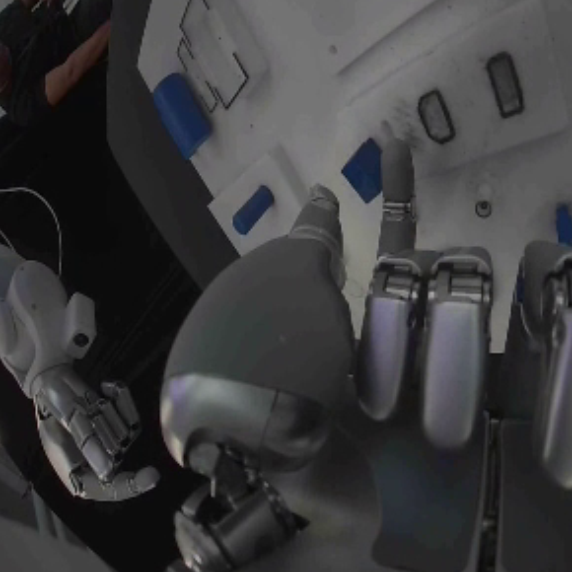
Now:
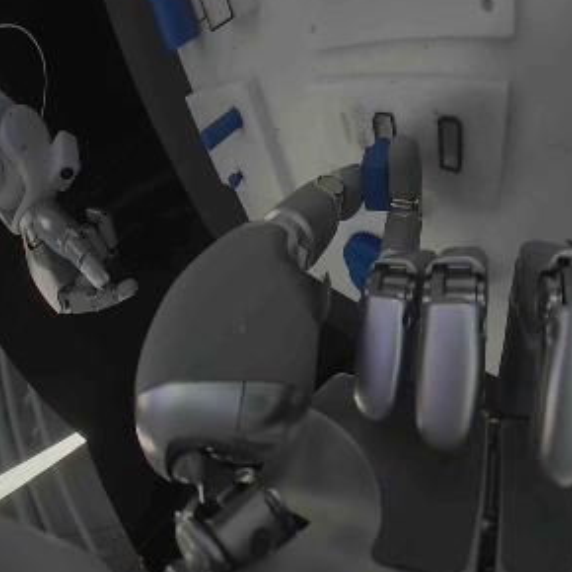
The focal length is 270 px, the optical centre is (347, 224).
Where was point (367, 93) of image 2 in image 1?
[406, 83]
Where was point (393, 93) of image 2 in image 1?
[434, 65]
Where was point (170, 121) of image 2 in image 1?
[196, 247]
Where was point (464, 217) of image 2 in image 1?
[538, 167]
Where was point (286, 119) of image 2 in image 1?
[321, 172]
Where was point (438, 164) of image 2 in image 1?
[499, 114]
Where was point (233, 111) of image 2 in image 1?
[261, 189]
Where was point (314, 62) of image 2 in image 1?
[340, 88]
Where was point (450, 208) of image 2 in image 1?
[521, 165]
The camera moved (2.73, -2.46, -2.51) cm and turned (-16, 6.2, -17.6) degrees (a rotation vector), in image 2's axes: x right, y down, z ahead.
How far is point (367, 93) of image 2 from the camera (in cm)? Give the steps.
Same point in image 1: (406, 83)
Lens distortion: too large to triangulate
Depth ~ 13.5 cm
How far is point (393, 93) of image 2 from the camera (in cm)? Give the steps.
Same point in image 1: (434, 65)
Lens distortion: too large to triangulate
Depth ~ 12.6 cm
